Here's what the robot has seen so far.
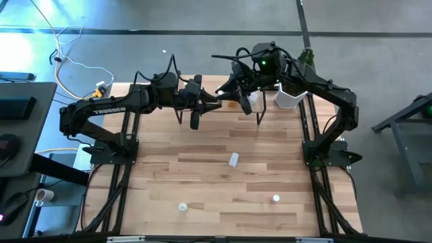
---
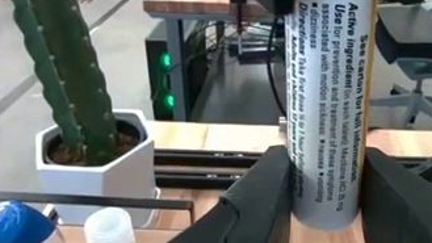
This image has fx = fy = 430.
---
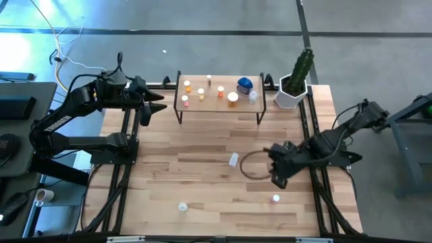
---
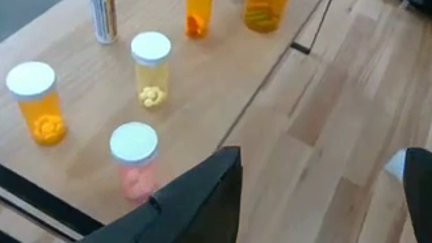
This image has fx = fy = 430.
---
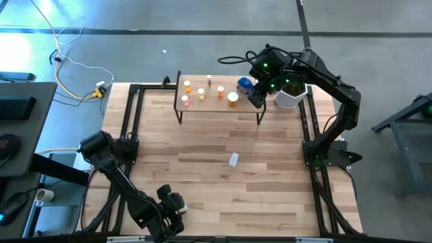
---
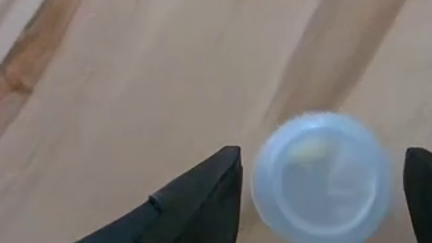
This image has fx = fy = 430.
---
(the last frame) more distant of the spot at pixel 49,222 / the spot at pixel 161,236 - The spot at pixel 49,222
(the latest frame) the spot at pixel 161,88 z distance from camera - 7 in
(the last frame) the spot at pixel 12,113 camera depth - 7 in
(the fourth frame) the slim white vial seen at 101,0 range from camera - 14 in
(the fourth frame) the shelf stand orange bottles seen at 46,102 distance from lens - 12 in
